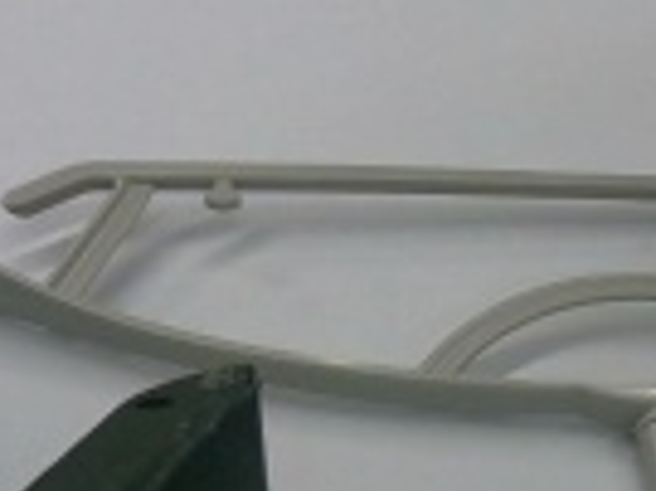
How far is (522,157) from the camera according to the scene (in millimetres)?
374

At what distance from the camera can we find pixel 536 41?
447mm

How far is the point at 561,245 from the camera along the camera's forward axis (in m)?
0.332

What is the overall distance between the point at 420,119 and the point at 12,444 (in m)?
0.190

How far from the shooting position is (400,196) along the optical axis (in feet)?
1.172

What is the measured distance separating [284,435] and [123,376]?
4.8 centimetres

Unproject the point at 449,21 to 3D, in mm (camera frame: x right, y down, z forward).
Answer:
(53, -95, 462)

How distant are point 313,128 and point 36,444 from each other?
6.39 inches

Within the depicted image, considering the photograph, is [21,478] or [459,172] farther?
[459,172]

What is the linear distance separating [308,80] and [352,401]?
178 millimetres

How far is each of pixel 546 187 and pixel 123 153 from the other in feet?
0.470

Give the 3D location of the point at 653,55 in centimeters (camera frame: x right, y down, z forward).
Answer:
(13.6, -8.1, 43.6)

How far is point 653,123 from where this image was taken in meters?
0.392

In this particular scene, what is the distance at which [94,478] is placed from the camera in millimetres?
81

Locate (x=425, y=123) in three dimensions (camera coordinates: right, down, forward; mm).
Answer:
(37, -44, 396)

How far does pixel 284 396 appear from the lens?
283 millimetres

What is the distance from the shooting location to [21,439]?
10.90 inches

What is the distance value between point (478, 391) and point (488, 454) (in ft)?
0.057

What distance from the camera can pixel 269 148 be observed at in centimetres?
38.4
